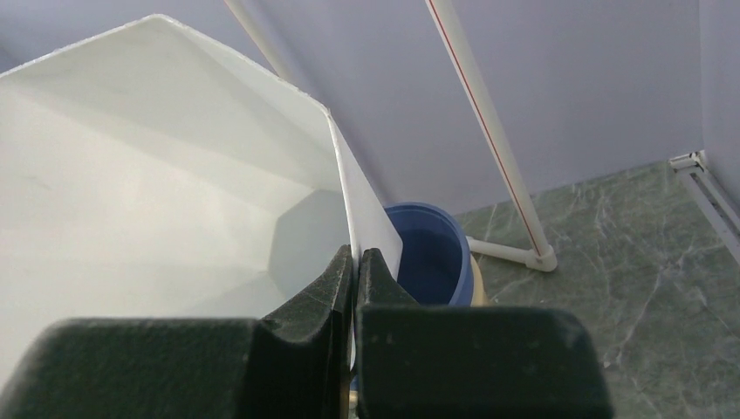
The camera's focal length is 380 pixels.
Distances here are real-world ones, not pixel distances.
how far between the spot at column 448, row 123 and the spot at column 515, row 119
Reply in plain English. Around 12.6 centimeters, point to point.
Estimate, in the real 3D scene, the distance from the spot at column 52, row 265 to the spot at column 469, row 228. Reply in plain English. About 74.0 centimeters.
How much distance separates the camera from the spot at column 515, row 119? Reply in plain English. Somewhere near 72.6 centimeters.
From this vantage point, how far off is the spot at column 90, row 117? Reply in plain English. Somewhere near 19.4 centimeters.
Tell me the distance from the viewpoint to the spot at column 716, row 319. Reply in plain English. Estimated at 49.2 centimeters.
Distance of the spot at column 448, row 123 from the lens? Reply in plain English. Close to 75.6 centimeters.
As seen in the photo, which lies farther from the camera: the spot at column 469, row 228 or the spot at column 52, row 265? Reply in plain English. the spot at column 469, row 228
